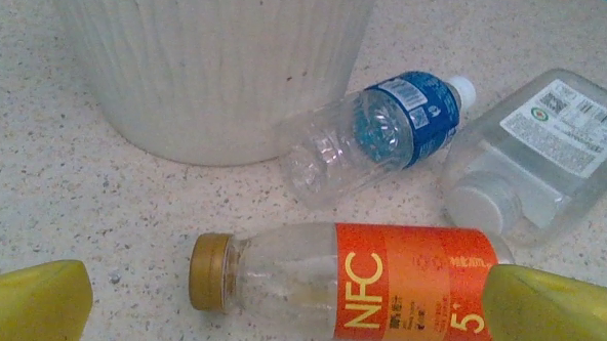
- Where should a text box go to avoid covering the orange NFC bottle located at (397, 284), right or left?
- left
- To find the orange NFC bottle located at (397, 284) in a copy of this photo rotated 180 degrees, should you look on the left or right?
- left
